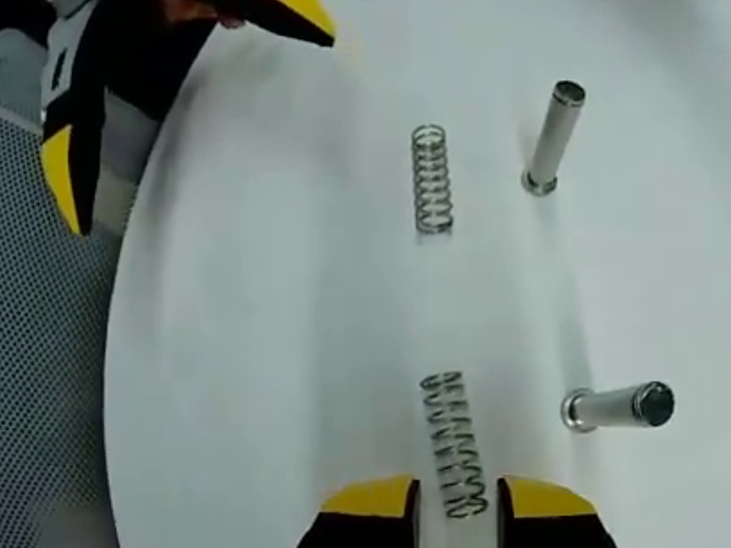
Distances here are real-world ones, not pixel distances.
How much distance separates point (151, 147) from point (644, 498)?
342 millimetres

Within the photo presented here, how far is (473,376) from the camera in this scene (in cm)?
12.9

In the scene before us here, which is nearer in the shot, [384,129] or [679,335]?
[679,335]

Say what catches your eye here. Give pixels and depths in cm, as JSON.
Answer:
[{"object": "spring", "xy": [452, 436], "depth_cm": 12.2}]

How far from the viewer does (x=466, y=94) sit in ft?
0.607

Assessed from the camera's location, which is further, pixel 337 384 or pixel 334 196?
pixel 334 196

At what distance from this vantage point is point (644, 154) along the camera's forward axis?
0.496 feet

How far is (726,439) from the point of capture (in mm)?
91

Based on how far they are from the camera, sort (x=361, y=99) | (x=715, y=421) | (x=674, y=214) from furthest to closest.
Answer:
(x=361, y=99)
(x=674, y=214)
(x=715, y=421)

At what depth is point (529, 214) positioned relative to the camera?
0.149 m

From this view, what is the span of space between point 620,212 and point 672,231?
0.094ft

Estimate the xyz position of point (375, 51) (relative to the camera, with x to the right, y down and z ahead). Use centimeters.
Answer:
(-0.1, -14.4, 21.5)

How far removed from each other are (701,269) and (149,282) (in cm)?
27.3

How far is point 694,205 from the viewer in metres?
0.135

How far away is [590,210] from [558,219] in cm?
1.7

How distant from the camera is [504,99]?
7.05 inches

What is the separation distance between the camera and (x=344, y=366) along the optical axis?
0.462 feet

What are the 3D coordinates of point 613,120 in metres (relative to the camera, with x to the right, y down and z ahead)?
(0.129, -0.089, 0.163)
